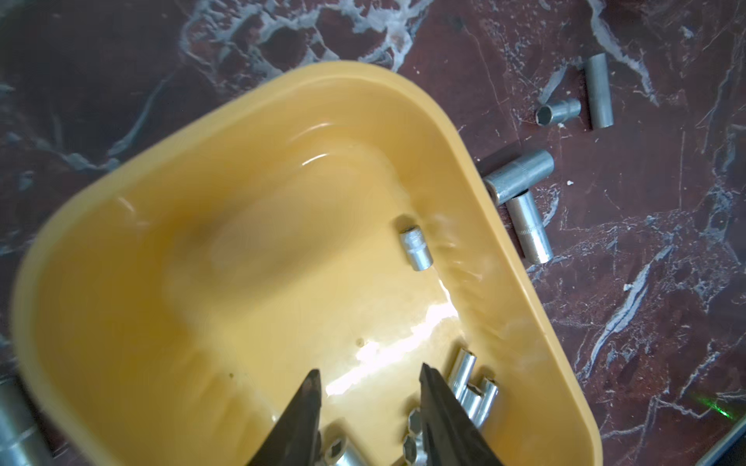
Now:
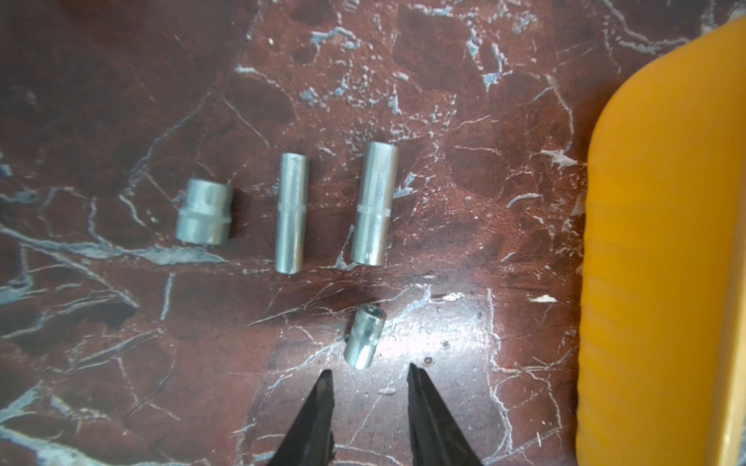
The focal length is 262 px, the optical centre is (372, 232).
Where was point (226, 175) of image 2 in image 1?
out of view
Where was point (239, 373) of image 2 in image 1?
out of view
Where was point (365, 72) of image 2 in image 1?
out of view
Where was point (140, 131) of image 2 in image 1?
out of view
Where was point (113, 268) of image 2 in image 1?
out of view
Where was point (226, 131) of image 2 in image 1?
out of view
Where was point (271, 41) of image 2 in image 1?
out of view
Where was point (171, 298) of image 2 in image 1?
out of view
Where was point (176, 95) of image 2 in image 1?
out of view
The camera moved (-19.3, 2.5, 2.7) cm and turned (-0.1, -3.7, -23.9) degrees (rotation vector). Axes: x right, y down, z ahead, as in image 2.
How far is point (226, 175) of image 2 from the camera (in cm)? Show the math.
Match in image 1: out of view, so can't triangulate
Estimated depth ≈ 11.4 cm
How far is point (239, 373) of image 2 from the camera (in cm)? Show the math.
Match in image 1: out of view, so can't triangulate
Estimated depth ≈ 12.7 cm
